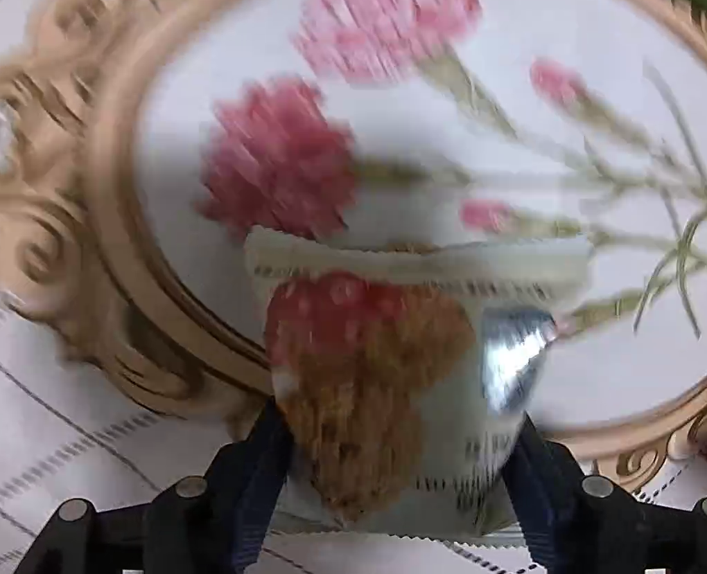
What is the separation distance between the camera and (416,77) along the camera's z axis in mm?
99

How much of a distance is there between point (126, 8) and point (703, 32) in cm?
19.2

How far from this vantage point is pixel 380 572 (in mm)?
132

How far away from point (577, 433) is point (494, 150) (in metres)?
0.092

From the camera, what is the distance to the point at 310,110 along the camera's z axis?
10.1 cm

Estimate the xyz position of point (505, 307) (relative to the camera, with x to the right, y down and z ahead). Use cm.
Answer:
(2.9, 0.4, 7.7)

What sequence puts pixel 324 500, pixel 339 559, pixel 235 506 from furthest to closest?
pixel 339 559, pixel 324 500, pixel 235 506

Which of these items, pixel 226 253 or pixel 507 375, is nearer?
pixel 507 375

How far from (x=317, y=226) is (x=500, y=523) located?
0.087 m

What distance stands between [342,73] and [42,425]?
148mm

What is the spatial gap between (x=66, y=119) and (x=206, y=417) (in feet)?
0.323

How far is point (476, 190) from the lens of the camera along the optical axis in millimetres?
105

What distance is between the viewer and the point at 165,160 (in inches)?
4.02

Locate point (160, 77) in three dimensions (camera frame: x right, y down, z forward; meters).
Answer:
(-0.054, -0.057, 0.098)

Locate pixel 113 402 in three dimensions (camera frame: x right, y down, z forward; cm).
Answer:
(-7.7, 3.6, 11.7)

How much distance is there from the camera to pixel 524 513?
7.2 cm

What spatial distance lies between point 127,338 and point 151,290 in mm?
18

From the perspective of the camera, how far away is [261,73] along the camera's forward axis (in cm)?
9.9

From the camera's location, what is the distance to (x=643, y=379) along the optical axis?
0.114 m

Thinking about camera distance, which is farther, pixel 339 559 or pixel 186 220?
pixel 339 559

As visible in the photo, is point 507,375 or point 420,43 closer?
point 507,375

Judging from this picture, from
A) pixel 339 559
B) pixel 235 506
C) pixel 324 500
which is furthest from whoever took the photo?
pixel 339 559

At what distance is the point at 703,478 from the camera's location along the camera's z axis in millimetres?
122
